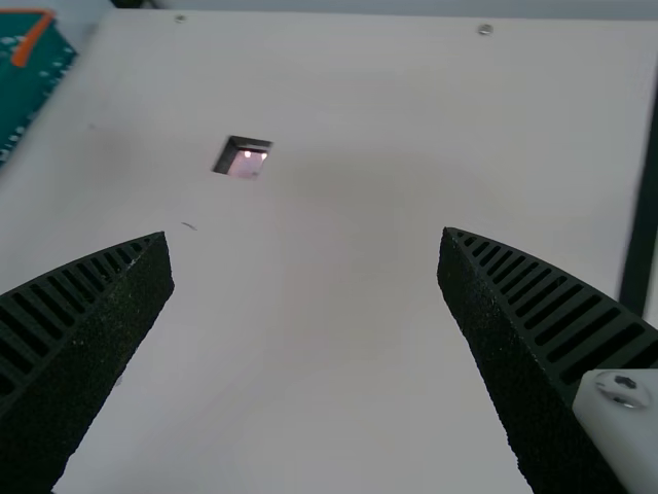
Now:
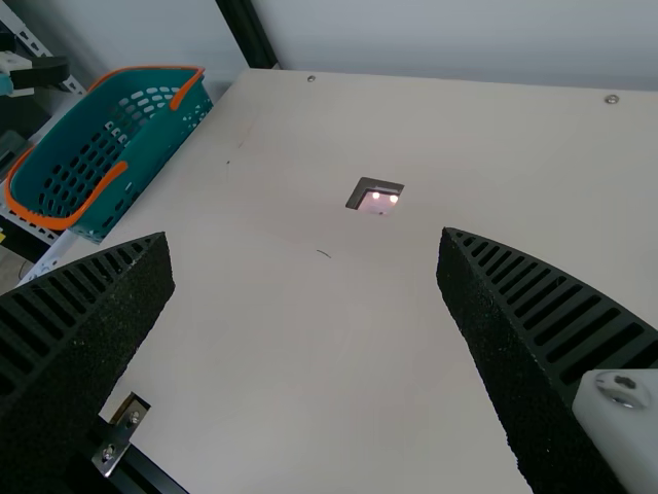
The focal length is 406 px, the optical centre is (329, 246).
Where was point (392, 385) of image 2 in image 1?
[257, 364]
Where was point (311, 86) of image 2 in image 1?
[179, 28]
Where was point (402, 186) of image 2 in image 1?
[270, 143]
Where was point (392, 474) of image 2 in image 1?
[256, 456]
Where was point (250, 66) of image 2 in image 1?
[115, 5]
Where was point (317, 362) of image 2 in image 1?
[184, 347]
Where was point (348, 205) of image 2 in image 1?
[214, 169]
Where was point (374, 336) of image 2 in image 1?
[241, 313]
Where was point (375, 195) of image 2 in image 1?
[247, 153]
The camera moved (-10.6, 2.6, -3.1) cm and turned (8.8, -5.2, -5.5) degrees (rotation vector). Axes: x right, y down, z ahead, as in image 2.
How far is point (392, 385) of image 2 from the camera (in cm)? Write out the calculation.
In image 1: (257, 364)
Lens distortion: small
Corrected for the turn = (257, 364) rotated by (-8.8, 5.2, 5.5) degrees = (277, 427)
Disparity in x = 277 − 392 = -115 px
Pixels from centre = 277 − 329 = -52 px
Depth = (focal length × move right − pixels from centre × move ahead) ÷ disparity = (406 × (-10.6) − (-52) × (-3.1)) ÷ (-115) = (-4303.6 − 161.2) ÷ (-115) = -4464.8 ÷ (-115) = 38.8 cm
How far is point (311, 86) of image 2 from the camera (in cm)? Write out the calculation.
In image 1: (179, 28)
Lens distortion: small
Corrected for the turn = (179, 28) rotated by (-8.8, 5.2, 5.5) degrees = (245, 97)
Disparity in x = 245 − 311 = -66 px
Pixels from centre = 245 − 329 = -84 px
Depth = (focal length × move right − pixels from centre × move ahead) ÷ disparity = (406 × (-10.6) − (-84) × (-3.1)) ÷ (-66) = (-4303.6 − 260.4) ÷ (-66) = -4564 ÷ (-66) = 69.2 cm
